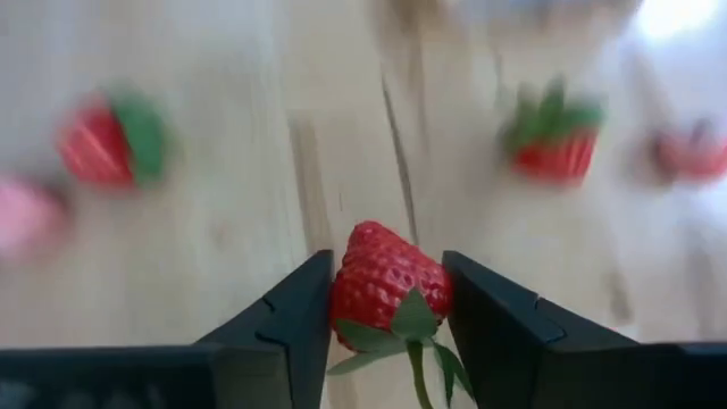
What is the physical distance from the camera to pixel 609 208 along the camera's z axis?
0.513ft

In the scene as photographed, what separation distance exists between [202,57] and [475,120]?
0.387 feet

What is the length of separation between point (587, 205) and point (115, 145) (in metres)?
0.188

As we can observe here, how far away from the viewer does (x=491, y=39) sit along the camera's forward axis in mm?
164

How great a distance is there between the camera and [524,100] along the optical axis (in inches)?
6.32

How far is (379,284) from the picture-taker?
84 mm

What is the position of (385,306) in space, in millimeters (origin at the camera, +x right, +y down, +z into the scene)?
(5, 22, 82)

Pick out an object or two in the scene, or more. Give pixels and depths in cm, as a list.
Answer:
- red strawberry (386,288): 8.4 cm

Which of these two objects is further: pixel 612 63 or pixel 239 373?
pixel 612 63

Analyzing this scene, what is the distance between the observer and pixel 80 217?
0.142 metres

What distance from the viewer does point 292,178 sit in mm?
150

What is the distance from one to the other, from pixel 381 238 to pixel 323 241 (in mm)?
55

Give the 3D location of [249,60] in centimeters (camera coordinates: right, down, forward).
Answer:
(-4.7, -6.1, 15.6)

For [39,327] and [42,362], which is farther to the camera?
[39,327]

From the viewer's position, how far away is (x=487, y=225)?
0.151 m

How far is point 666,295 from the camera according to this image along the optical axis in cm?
15.3

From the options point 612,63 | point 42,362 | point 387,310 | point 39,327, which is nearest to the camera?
point 42,362

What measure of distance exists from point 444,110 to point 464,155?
0.021 metres
